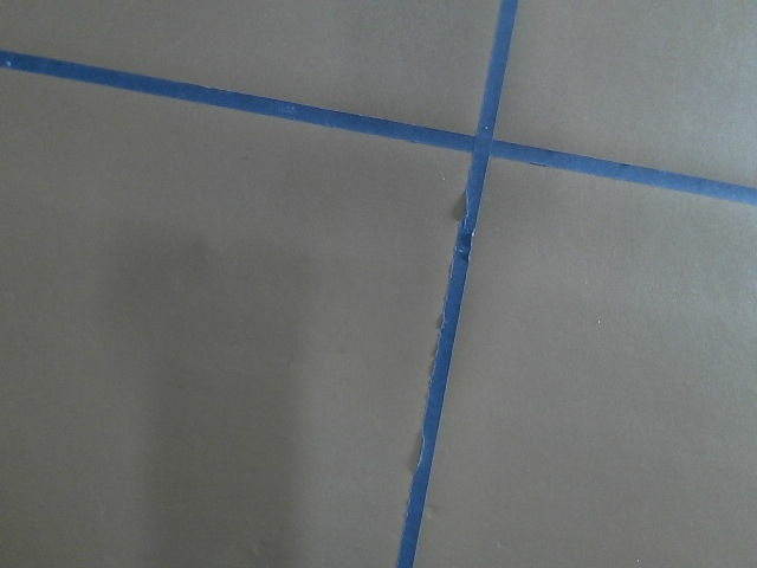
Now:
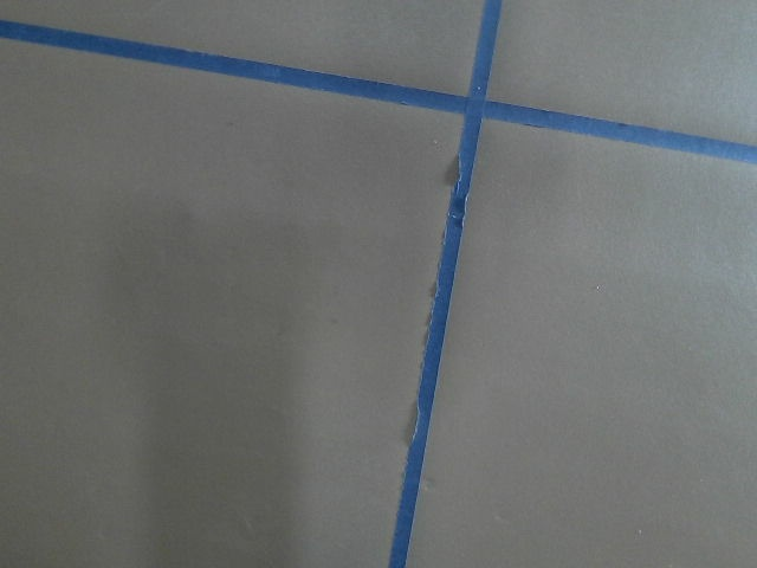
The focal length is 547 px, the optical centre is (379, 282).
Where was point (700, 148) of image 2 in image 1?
[699, 188]
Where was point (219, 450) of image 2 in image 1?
[227, 475]
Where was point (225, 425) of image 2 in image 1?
[234, 450]
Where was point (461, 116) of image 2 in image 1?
[469, 154]
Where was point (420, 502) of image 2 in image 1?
[423, 529]
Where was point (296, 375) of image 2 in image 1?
[304, 403]
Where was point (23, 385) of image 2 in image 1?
[37, 408]
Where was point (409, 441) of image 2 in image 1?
[414, 470]
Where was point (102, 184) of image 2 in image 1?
[120, 214]
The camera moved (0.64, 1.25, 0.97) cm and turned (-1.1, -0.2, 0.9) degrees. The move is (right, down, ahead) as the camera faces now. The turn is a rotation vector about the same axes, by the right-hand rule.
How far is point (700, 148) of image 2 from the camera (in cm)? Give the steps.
Same point in image 1: (699, 188)
Lens distortion: small
Without the rotation = (699, 188) rotated by (1.1, 0.2, -0.9) degrees = (701, 172)
Shift in y = 172 − 148 = 24 px
Pixels from centre = 172 − 282 = -110 px
Depth = (focal length × move down − pixels from centre × move ahead) / shift = (547 × 1.25 − (-110) × 0.97) / 24 = (683.75 − (-106.7)) / 24 = 790.45 / 24 = 32.9 cm
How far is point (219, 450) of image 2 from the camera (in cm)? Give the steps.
Same point in image 1: (227, 475)
Lens distortion: small
Without the rotation = (227, 475) rotated by (1.1, 0.2, -0.9) degrees = (233, 465)
Shift in y = 465 − 450 = 15 px
Pixels from centre = 465 − 282 = 183 px
Depth = (focal length × move down − pixels from centre × move ahead) / shift = (547 × 1.25 − 183 × 0.97) / 15 = (683.75 − 177.51) / 15 = 506.24 / 15 = 33.7 cm
